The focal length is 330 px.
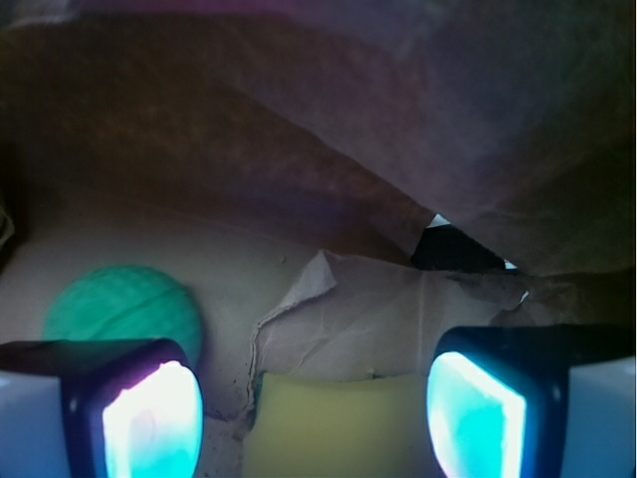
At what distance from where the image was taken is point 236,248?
0.430 feet

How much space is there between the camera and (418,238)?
0.428 ft

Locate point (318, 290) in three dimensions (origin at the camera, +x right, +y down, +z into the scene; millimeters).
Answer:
(6, 17, 124)

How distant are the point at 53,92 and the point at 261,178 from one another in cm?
8.0

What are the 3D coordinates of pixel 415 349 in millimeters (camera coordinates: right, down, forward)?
(43, 40, 123)

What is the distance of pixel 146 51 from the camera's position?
0.302 feet

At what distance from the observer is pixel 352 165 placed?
119 mm

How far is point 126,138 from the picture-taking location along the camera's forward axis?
0.398 feet

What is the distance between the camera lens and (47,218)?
0.406 feet

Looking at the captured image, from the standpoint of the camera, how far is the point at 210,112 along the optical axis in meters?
0.109

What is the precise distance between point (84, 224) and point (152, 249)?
0.029m

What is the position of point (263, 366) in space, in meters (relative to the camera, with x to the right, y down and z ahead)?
(-0.015, 0.045, 0.118)

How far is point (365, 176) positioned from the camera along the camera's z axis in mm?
122

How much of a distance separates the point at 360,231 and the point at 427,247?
0.027 meters

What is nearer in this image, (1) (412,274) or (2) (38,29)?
(2) (38,29)

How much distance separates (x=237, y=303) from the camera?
12.6cm

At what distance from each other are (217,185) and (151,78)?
0.147 feet

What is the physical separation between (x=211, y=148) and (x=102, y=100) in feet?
0.133

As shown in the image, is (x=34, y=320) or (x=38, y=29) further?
(x=34, y=320)

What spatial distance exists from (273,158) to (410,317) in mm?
80

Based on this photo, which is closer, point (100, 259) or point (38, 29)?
point (38, 29)
